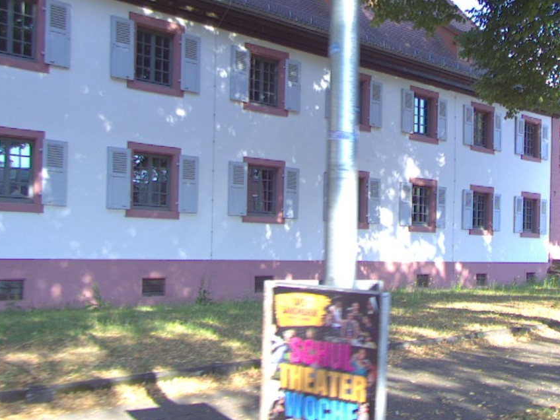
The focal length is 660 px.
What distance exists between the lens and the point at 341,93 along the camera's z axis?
3.31 metres

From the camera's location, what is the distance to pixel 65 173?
14.8 m

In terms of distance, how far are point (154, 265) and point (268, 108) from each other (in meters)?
5.25

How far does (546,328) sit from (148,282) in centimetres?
943

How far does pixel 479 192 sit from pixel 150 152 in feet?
42.4

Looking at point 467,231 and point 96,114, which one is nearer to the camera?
point 96,114

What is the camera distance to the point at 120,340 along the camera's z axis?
25.9 ft

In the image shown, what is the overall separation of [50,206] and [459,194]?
544 inches

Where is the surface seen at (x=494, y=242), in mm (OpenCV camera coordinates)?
(8037, 1156, 23848)

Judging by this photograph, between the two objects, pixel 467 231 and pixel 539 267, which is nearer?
pixel 467 231

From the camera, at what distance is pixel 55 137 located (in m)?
14.8

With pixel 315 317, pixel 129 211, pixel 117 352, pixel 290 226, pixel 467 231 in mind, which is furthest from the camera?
pixel 467 231

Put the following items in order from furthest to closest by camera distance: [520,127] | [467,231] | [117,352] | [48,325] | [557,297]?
[520,127] → [467,231] → [557,297] → [48,325] → [117,352]

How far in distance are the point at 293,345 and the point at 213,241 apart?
9.61 meters

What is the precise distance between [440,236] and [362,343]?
583 inches

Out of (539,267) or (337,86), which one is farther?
(539,267)

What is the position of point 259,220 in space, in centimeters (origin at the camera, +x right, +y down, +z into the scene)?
(-50, 27, 1773)

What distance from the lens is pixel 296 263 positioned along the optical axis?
1837cm

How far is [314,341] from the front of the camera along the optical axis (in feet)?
26.1

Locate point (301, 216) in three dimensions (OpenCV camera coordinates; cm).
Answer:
(63, 20, 1859)

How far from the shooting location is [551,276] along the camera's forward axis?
21518mm

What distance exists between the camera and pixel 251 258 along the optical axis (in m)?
17.5

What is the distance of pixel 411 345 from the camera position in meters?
8.17
